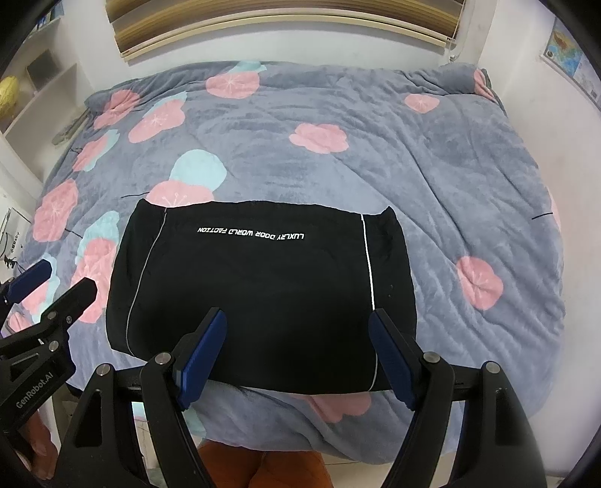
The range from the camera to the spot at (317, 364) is 35.6 centimeters.
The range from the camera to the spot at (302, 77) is 73.5 centimeters.
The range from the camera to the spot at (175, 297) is 37.8 centimeters.
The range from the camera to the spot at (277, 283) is 40.2 centimeters.
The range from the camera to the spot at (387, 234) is 45.7 centimeters.
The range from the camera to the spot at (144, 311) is 36.4 centimeters.
